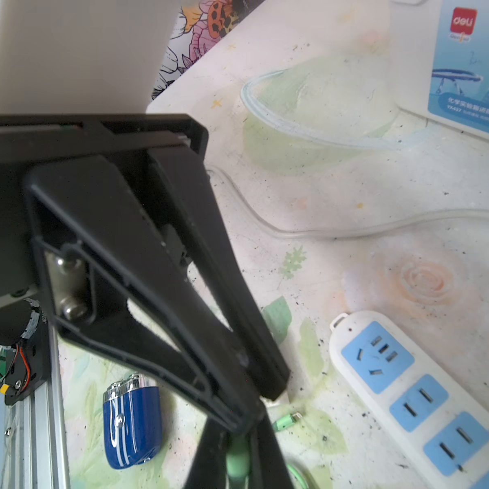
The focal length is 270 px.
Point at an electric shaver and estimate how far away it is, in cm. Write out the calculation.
Location: (131, 419)
Edge pixels: (103, 423), (161, 419)
Size in pixels = sqrt((161 - 103)^2 + (423 - 419)^2) = 58 px
Physical size: about 5.3 cm
Distance = focal length * physical size / size in pixels = 270 * 5.3 / 58 = 24.7 cm
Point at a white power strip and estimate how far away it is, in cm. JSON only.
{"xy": [426, 402], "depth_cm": 17.1}
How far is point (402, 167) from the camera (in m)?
0.27
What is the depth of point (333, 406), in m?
0.21
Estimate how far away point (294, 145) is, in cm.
34.1
